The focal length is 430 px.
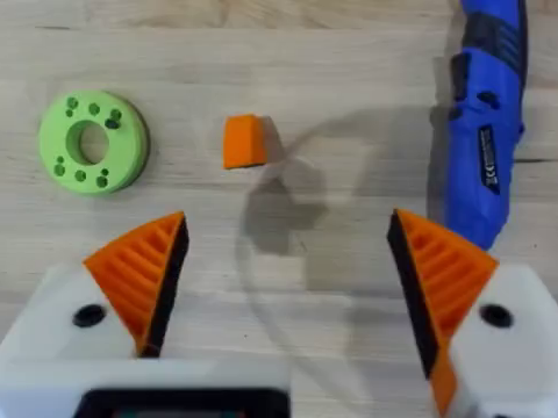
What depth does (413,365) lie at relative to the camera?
1.232ft

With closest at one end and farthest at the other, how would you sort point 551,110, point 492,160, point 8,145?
point 492,160 < point 551,110 < point 8,145

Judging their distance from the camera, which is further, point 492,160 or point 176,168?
point 176,168

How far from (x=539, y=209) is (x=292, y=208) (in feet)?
0.674

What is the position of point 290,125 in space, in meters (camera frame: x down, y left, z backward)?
(-0.071, -0.009, -0.361)

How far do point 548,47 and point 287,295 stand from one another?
0.971ft

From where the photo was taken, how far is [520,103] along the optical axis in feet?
1.026

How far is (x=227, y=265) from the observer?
1.246 feet

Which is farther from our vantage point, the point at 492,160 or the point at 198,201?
the point at 198,201

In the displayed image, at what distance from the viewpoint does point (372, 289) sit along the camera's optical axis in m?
0.371

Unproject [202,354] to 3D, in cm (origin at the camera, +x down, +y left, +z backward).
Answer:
(13.4, 7.0, -39.2)

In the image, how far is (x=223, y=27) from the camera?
0.356 meters

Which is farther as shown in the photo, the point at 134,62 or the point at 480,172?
the point at 134,62

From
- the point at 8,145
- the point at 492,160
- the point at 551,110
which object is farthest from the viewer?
the point at 8,145

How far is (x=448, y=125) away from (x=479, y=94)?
0.042 meters

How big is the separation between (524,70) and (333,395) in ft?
1.020

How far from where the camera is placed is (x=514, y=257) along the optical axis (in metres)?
0.357

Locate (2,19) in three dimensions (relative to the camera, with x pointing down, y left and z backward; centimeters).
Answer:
(-16.7, 24.3, -37.2)

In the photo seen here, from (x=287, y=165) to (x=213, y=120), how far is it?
2.96 inches

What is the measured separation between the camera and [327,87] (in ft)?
1.163

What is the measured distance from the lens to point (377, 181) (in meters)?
0.360

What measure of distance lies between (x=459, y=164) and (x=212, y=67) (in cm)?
21.6

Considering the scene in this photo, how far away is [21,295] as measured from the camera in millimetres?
401
